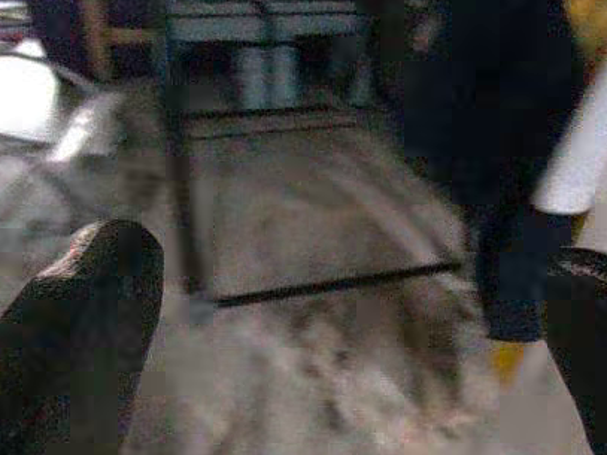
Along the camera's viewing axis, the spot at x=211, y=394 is 38 inches out.
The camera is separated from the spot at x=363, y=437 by 36 inches.
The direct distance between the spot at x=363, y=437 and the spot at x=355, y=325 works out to 9 inches.
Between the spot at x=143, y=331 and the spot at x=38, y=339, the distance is 1 inch.
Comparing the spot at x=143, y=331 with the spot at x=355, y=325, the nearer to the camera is the spot at x=143, y=331.
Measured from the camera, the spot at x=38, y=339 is 3 inches away.
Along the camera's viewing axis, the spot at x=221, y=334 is 42 inches out.
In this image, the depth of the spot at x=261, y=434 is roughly 36 inches.
